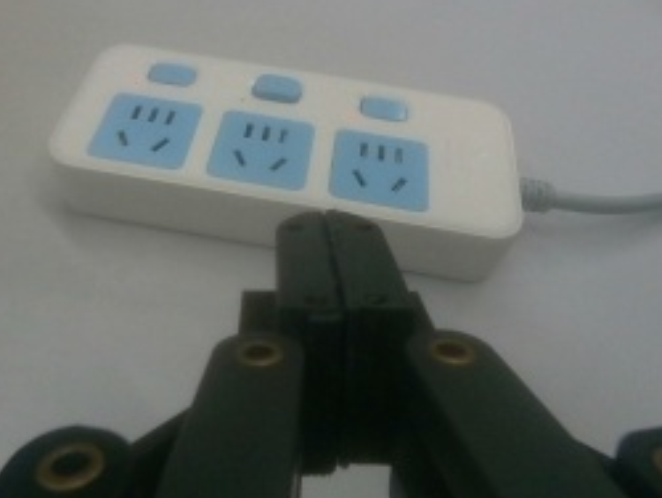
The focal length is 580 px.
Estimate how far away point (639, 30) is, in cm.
32.8
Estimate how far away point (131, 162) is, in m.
0.197
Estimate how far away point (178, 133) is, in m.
0.207
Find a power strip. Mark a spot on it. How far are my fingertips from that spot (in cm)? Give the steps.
Where the fingertips would meet: pixel (317, 253), depth ≈ 11.2 cm
Power strip: pixel (207, 147), depth ≈ 20.4 cm
Ahead = object depth − fingertip depth = 20.4 − 11.2 = 9.2 cm
Right of the fingertips ≈ -3.1 cm
Down from the fingertips ≈ -3.2 cm
Distance = √(ahead² + right² + down²) = √(9.2² + (-3.1)² + (-3.2)²) = 10.2 cm
